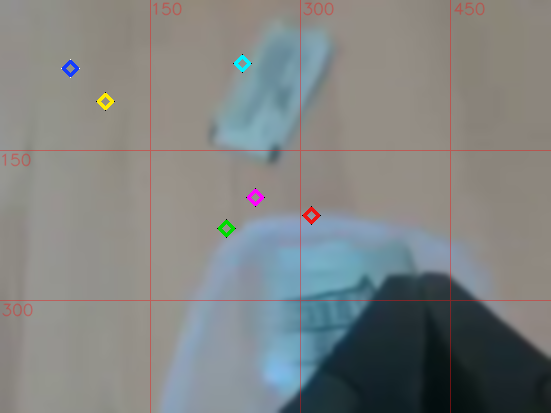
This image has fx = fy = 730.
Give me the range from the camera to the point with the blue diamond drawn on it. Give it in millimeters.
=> 356 mm
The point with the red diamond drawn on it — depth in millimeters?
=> 277 mm
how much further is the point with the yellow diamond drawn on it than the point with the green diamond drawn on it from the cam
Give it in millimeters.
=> 51 mm
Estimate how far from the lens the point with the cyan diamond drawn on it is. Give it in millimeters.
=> 320 mm
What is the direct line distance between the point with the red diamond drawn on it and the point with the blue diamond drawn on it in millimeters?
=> 152 mm
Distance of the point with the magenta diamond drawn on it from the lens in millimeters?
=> 289 mm
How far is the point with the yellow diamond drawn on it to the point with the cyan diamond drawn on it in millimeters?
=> 66 mm
